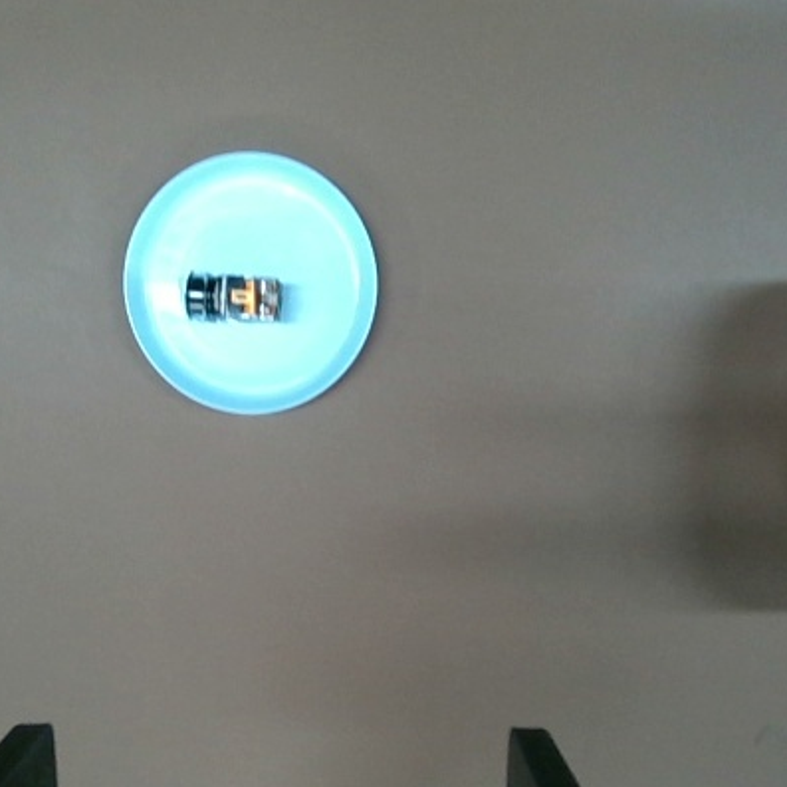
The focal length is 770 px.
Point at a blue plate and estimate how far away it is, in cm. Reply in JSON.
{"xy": [246, 213], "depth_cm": 56.3}
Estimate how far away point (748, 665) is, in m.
0.624
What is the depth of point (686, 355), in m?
0.582
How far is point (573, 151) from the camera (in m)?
0.558
